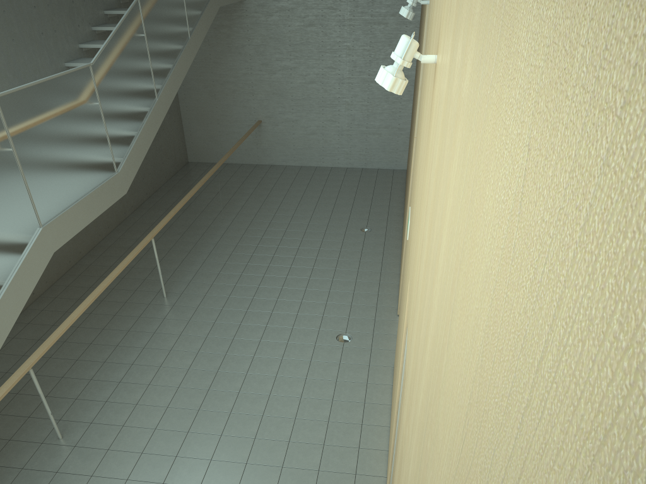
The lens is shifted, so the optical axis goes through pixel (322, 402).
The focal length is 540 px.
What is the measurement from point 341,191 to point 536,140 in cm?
1044

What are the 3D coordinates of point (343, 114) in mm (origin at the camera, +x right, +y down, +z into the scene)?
(406, -5706, 10611)

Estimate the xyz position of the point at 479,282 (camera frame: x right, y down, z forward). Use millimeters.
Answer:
(165, -126, 565)

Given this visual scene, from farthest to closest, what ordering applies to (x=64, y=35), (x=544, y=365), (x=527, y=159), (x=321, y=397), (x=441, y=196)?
1. (x=64, y=35)
2. (x=321, y=397)
3. (x=441, y=196)
4. (x=527, y=159)
5. (x=544, y=365)

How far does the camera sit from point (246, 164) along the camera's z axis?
11.4 m

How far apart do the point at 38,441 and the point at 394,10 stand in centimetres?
939

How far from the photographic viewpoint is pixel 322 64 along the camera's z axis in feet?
33.2

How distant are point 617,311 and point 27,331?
7.25 meters

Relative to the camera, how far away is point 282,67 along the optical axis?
1024 cm

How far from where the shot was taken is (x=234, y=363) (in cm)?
589

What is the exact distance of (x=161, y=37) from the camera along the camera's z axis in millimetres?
6585

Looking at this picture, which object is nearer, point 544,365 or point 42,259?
point 544,365

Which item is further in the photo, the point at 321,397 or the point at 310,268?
the point at 310,268

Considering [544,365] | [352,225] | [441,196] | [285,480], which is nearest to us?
[544,365]

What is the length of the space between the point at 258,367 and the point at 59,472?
222 centimetres

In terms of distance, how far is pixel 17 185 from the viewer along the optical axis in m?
4.32

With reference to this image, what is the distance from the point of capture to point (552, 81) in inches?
13.4

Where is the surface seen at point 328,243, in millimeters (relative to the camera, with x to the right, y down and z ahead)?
(93, -2462, 8306)

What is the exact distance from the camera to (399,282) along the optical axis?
7.22 meters

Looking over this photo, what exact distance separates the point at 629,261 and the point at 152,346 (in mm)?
6336

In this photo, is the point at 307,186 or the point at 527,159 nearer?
the point at 527,159

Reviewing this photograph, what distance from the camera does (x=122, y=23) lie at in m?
5.67

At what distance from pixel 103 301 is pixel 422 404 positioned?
665 cm
